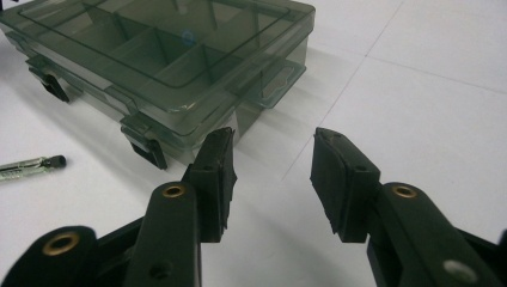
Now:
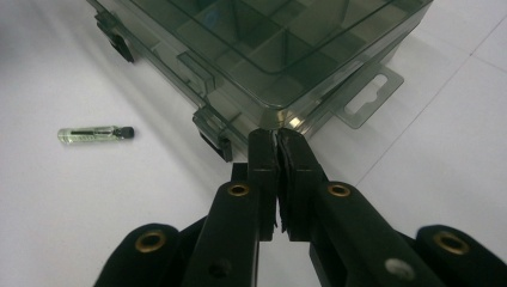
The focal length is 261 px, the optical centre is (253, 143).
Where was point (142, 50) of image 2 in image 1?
[71, 79]
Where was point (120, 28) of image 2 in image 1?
[52, 67]
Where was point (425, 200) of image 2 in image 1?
hidden
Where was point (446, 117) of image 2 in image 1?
[357, 102]
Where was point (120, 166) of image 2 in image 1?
[48, 196]
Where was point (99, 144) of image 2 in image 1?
[27, 179]
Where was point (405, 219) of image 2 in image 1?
hidden
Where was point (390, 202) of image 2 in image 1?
hidden
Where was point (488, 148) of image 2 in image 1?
[395, 119]
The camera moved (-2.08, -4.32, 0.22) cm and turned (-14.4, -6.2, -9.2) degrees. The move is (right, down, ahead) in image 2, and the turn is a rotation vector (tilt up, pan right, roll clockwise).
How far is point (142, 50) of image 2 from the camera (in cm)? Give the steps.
In image 1: (71, 79)
Lens distortion: small
Without the rotation = (71, 79) rotated by (14.4, 6.2, 9.2) degrees = (111, -18)
Disparity in y = -18 − 50 = -68 px
Pixels from centre = -18 − 143 = -161 px
Depth = (focal length × move down − pixels from centre × move ahead) ÷ disparity = (261 × (-4.32) − (-161) × 0.22) ÷ (-68) = (-1127.52 − (-35.42)) ÷ (-68) = -1092.1 ÷ (-68) = 16.1 cm
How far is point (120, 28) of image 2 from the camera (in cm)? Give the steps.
In image 1: (52, 67)
Lens distortion: small
Without the rotation = (52, 67) rotated by (14.4, 6.2, 9.2) degrees = (92, -34)
Disparity in y = -34 − 28 = -62 px
Pixels from centre = -34 − 143 = -177 px
Depth = (focal length × move down − pixels from centre × move ahead) ÷ disparity = (261 × (-4.32) − (-177) × 0.22) ÷ (-62) = (-1127.52 − (-38.94)) ÷ (-62) = -1088.58 ÷ (-62) = 17.6 cm
